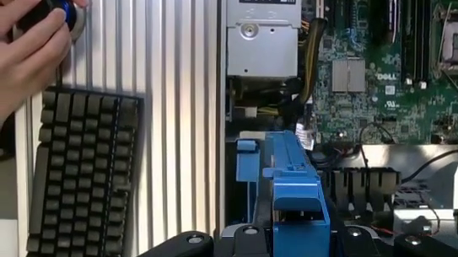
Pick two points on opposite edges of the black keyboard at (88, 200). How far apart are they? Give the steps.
Actual span ≈ 12.1 cm
Edge pixels: (32, 194), (127, 205)
Apparent span = √((127 − 32)² + (205 − 194)²) = 96 px
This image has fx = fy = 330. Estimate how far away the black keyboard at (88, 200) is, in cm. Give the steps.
Distance = focal length × actual span ÷ apparent span = 330 × 12.1 ÷ 96 = 41.6 cm
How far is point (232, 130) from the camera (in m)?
0.36
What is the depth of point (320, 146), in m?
0.46
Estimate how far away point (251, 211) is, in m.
0.34
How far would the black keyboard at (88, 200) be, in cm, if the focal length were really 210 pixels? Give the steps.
Distance = focal length × actual span ÷ apparent span = 210 × 12.1 ÷ 96 = 26.5 cm
